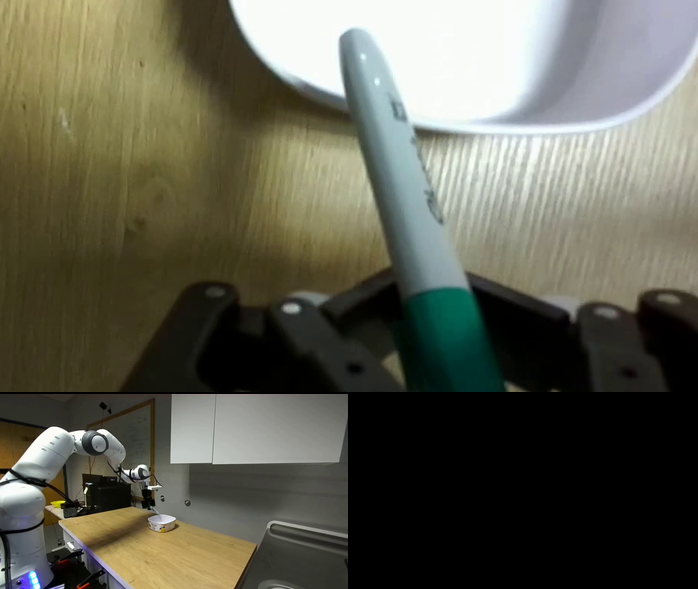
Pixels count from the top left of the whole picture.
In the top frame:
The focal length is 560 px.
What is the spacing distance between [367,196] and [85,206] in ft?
0.414

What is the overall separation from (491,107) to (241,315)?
0.178 m

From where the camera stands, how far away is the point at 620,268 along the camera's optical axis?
27.7 cm

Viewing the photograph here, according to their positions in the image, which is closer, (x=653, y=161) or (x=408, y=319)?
(x=408, y=319)

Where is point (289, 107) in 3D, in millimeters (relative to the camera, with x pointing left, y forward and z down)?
(27, 252, -39)

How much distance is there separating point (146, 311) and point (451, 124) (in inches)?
6.05

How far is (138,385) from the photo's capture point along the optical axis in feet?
0.298

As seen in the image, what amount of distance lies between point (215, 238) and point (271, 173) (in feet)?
0.128

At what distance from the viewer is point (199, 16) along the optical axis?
0.246m

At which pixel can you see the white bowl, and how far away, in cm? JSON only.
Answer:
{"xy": [646, 50], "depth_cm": 23.0}

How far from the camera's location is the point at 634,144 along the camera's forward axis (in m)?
0.277

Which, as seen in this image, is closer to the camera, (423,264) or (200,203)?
(423,264)

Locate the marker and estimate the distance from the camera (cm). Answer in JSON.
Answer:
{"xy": [404, 180], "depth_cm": 14.7}

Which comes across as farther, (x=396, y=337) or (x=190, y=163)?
(x=190, y=163)

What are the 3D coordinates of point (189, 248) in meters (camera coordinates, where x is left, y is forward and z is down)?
(0.072, 0.246, 0.024)

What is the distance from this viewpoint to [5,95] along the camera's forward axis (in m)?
0.234

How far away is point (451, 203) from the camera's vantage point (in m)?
0.264

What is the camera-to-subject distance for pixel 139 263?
0.243 meters

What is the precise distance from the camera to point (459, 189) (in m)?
0.265
